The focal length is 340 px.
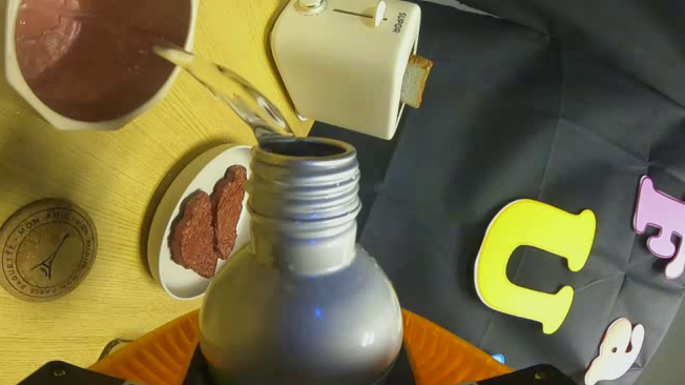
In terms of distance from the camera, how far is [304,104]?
45.8 cm

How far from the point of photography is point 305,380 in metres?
0.08

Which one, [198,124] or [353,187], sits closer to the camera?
[353,187]

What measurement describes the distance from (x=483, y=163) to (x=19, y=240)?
77.7cm

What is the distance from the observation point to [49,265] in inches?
6.68

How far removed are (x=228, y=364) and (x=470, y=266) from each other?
665 millimetres

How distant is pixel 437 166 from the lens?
71.3cm

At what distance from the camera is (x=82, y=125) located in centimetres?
7.6

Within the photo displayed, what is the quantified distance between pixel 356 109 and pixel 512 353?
679 millimetres

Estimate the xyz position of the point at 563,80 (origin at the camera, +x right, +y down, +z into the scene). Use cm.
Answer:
(62.8, -34.0, 76.8)

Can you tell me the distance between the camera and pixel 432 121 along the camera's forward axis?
0.74 meters

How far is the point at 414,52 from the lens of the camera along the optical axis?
429 mm

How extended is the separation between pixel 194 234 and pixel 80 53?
239 millimetres

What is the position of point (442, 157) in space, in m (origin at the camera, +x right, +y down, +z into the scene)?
(0.217, -0.084, 0.718)

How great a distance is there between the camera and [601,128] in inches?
29.01

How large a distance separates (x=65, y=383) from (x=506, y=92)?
3.017 ft

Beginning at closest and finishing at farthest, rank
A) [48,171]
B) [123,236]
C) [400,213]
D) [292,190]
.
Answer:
[292,190], [48,171], [123,236], [400,213]

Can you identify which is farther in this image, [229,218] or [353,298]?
[229,218]

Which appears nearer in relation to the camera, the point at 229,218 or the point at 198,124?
the point at 198,124

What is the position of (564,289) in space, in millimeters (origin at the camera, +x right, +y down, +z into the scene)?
(522, 264, 651)

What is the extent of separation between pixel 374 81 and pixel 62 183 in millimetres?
309

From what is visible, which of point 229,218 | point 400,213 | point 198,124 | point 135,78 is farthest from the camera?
point 400,213

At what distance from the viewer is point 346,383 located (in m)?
0.08
